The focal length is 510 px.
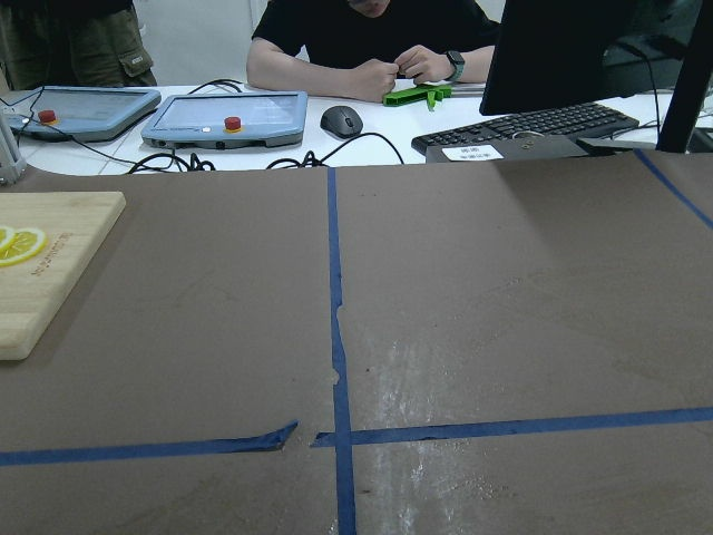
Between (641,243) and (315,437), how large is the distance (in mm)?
383

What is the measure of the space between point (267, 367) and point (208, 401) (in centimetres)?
4.9

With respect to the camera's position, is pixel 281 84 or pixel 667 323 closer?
pixel 667 323

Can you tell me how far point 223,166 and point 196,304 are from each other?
0.497 meters

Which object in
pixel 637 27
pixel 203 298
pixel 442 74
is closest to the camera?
pixel 203 298

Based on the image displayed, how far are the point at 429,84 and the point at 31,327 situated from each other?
0.986m

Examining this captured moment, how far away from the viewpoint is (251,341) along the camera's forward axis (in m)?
0.407

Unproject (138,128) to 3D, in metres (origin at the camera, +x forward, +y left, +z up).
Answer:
(1.031, 0.439, 0.274)

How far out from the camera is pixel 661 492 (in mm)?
304

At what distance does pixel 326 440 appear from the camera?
33.4 centimetres

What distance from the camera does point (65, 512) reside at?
29.6cm

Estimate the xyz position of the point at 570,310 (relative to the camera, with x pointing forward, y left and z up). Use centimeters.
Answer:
(43.5, -18.0, -3.8)

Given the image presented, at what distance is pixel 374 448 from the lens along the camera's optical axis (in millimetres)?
330

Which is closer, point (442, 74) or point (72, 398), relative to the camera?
point (72, 398)

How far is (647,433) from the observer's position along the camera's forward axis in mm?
338

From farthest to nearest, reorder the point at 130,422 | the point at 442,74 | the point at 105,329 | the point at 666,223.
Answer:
1. the point at 442,74
2. the point at 666,223
3. the point at 105,329
4. the point at 130,422

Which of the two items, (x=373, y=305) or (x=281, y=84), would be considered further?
(x=281, y=84)

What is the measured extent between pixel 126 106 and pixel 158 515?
0.942m

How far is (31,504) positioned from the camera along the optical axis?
30.0cm

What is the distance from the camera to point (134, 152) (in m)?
0.935

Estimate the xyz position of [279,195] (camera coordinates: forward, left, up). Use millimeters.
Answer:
(595, 91, 81)

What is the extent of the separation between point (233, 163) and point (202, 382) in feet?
1.948

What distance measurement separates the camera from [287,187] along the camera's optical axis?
61.0 centimetres
